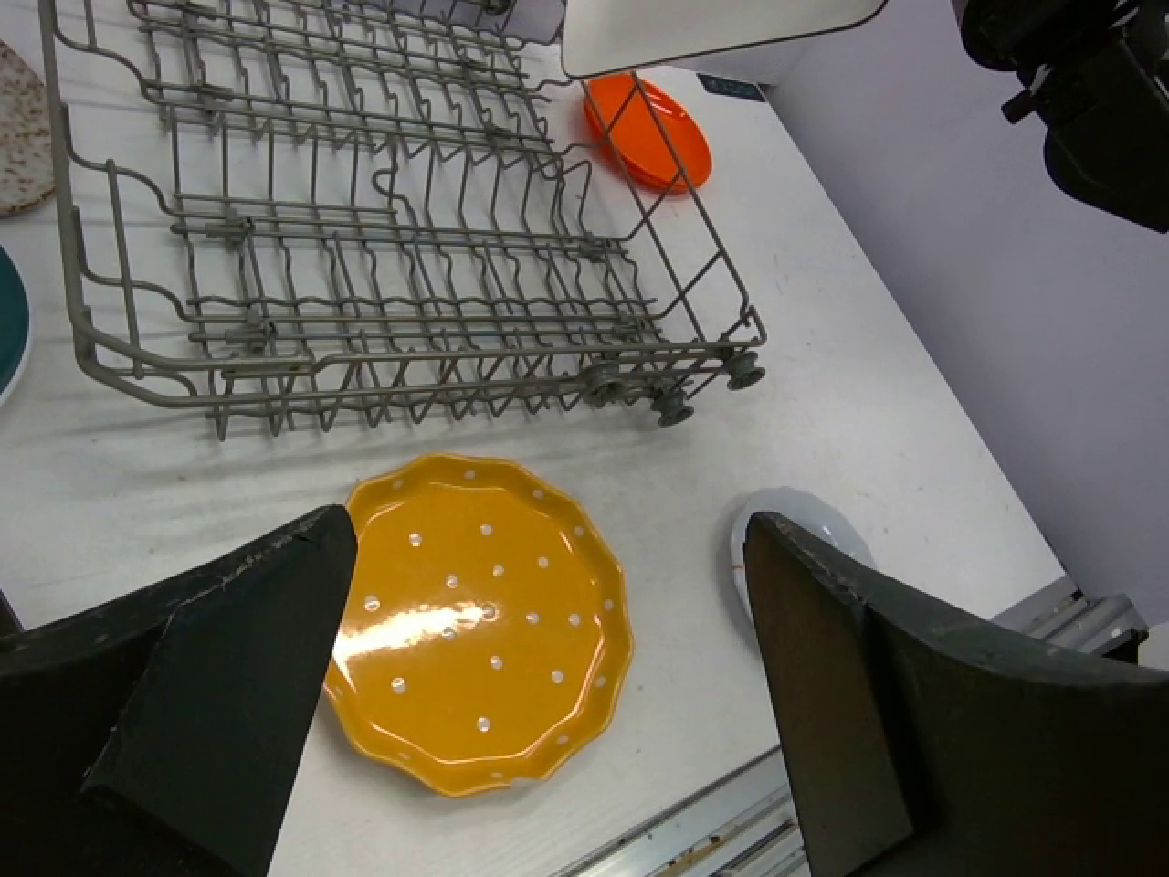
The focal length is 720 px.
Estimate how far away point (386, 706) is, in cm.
37.6
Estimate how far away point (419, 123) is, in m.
0.599
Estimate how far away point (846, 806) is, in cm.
9.3
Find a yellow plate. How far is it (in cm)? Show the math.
Position in the image: (484, 647)
Opposite edges: (463, 793), (504, 461)
Size in pixels = √((504 − 463)² + (793 − 461)²) = 335 px
Real size ≈ 19.3 cm
Depth = focal length × real size ÷ size in pixels = 720 × 19.3 ÷ 335 = 41.5 cm
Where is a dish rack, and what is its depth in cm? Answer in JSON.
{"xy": [368, 220], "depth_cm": 52.8}
